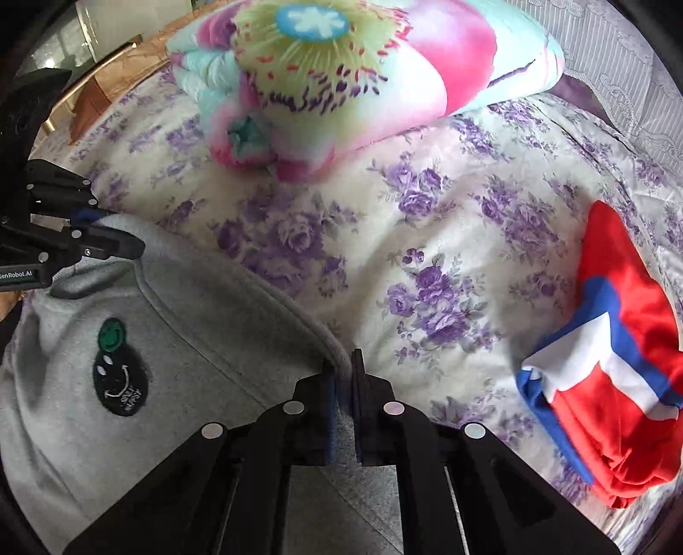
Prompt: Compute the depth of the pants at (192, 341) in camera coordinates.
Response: about 12.1 centimetres

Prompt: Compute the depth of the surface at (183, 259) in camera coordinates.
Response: about 12.3 centimetres

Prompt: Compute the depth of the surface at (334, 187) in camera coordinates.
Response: about 13.6 centimetres

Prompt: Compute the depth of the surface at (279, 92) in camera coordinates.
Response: about 8.6 centimetres

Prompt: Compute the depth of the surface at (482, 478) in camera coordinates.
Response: about 4.7 centimetres

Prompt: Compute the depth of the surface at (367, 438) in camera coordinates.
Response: about 7.1 centimetres

